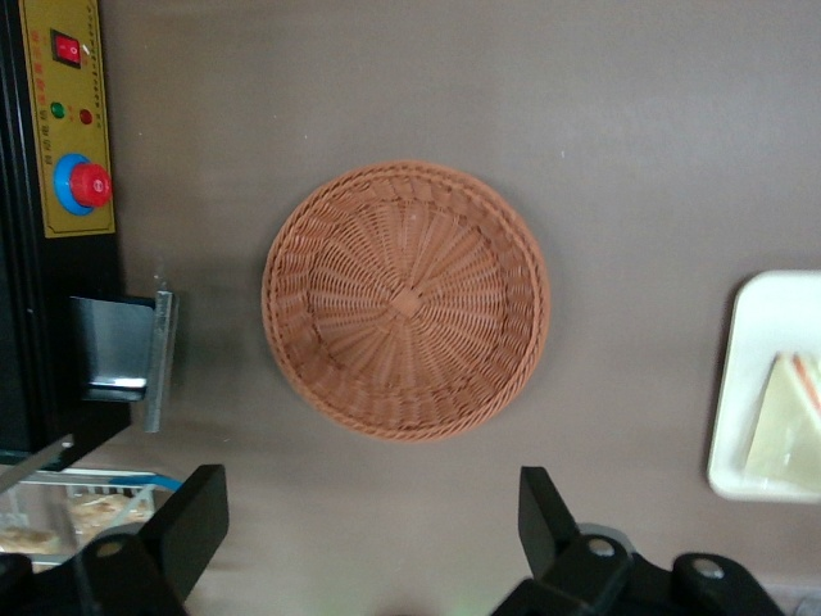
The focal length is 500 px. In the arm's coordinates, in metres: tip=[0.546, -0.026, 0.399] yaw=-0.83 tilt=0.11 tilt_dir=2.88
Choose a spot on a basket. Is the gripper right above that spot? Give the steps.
Basket: at (406, 291)
Where the gripper would land: (432, 284)
Offset right in the image ≈ -0.029 m
Offset up in the image ≈ -0.008 m
Image right, in the arm's axes = (cos(yaw), sin(yaw)) = (cos(-0.83), sin(-0.83)) = (0.675, -0.738)
Image up, in the arm's axes = (-sin(yaw), cos(yaw)) = (0.738, 0.675)
Move = offset right × image right + offset up × image up = -0.029 × (0.675, -0.738) + (-0.008) × (0.738, 0.675) = (-0.025, 0.016) m
Target = tip + move = (0.546, -0.026) + (-0.025, 0.016) = (0.521, -0.010) m
Distance to move = √((-0.025)² + 0.016²) = 0.030 m
Lined up (within 0.02 m)? 0.030 ≥ 0.02, so no
